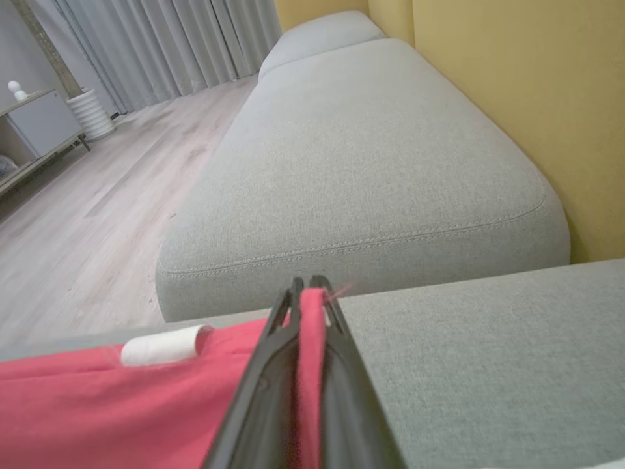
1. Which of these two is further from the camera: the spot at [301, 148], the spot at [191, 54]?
The spot at [191, 54].
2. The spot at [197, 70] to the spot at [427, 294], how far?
~140.3 inches.
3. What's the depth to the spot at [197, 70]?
~125.5 inches.
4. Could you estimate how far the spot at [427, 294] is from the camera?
~10.7 inches.
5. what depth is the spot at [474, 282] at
~11.0 inches.
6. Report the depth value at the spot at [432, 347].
~8.5 inches.
